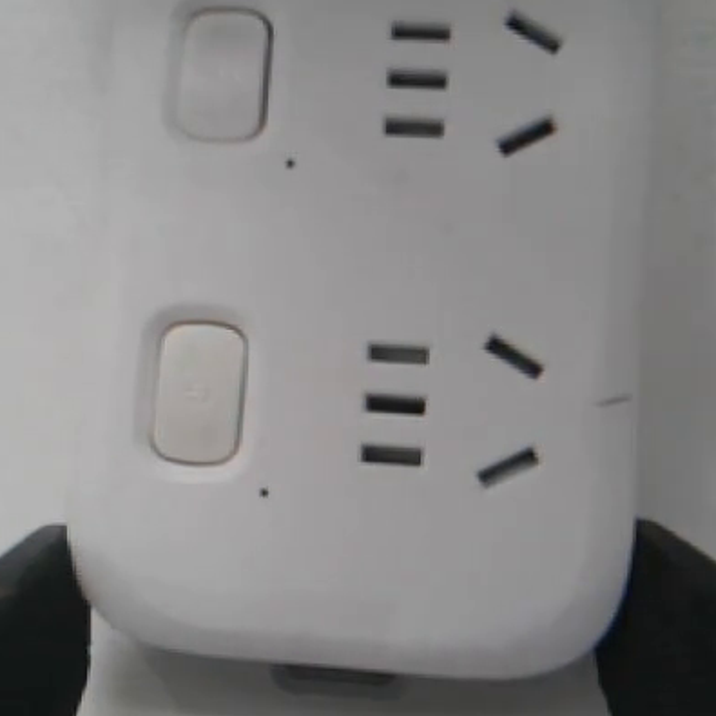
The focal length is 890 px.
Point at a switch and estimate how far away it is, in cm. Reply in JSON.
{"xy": [203, 354], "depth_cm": 11.3}
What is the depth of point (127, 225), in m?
0.116
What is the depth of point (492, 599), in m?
0.107
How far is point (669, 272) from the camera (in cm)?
14.0
